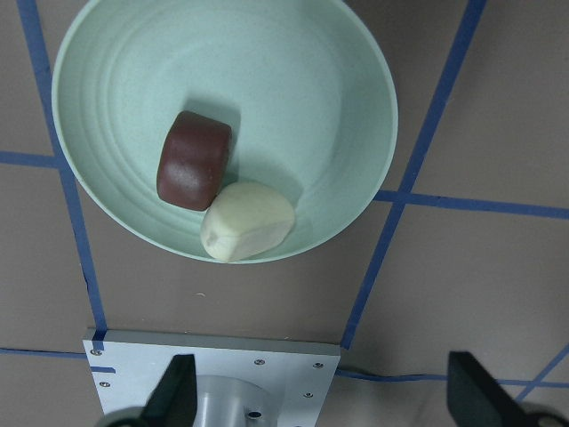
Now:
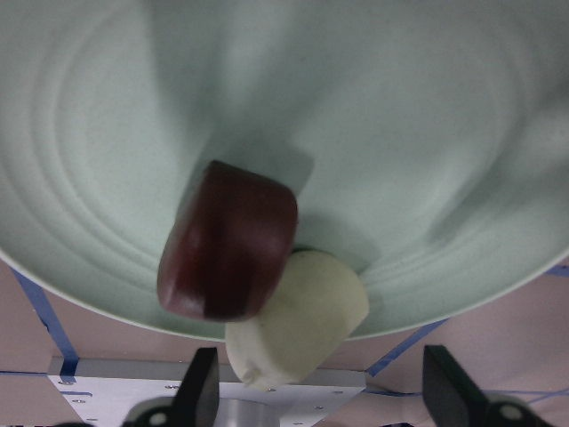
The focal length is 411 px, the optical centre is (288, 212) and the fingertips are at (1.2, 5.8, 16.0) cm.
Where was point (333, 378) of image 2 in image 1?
[313, 349]
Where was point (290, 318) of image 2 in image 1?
[235, 204]
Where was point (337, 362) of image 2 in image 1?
[312, 330]
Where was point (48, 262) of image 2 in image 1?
[96, 183]
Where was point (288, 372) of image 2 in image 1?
[232, 228]
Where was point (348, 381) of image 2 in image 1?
[325, 350]
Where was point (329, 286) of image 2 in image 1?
[264, 196]
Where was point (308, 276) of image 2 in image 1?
[250, 189]
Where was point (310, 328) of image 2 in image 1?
[248, 210]
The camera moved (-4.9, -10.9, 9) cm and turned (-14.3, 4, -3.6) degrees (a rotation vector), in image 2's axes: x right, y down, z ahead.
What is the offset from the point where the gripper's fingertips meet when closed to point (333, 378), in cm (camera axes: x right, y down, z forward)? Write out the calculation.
In image 1: (313, 349)
Lens distortion: small
Corrected for the turn = (313, 349) rotated by (14.3, -4, 3.6) degrees = (279, 242)
Disparity in y = 242 − 378 = -136 px
Pixels from centre = 242 − 212 = 30 px
Depth = (focal length × move down − pixels from centre × move ahead) / disparity = (411 × (-10.9) − 30 × 9) / (-136) = (-4479.9 − 270) / (-136) = -4749.9 / (-136) = 34.9 cm
Right of the camera = (x − centre x) × depth / focal length = (333 − 288) × 34.9 / 411 = 3.8 cm
Down from the camera = (y − centre y) × depth / focal length = (378 − 212) × 34.9 / 411 = 14.1 cm
From the fingertips = (right, down, depth) − fingertips = (3.8, 14.1, 34.9) − (1.2, 5.8, 16.0) = (2.6, 8.3, 18.9) cm
Between the fingers? no
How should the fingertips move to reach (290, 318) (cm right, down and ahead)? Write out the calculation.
In image 1: (235, 204)
Lens distortion: small
Corrected for the turn = (235, 204) rotated by (14.3, -4, 3.6) degrees = (207, 93)
Disparity in y = 93 − 318 = -225 px
Pixels from centre = 93 − 212 = -119 px
Depth = (focal length × move down − pixels from centre × move ahead) / disparity = (411 × (-10.9) − (-119) × 9) / (-225) = (-4479.9 − (-1071)) / (-225) = -3408.9 / (-225) = 15.2 cm
Right of the camera = (x − centre x) × depth / focal length = (290 − 288) × 15.2 / 411 = 0.1 cm
Down from the camera = (y − centre y) × depth / focal length = (318 − 212) × 15.2 / 411 = 3.9 cm
From the fingertips = (right, down, depth) − fingertips = (0.1, 3.9, 15.2) − (1.2, 5.8, 16.0) = (-1.1, -1.9, -0.8) cm
Between the fingers? no
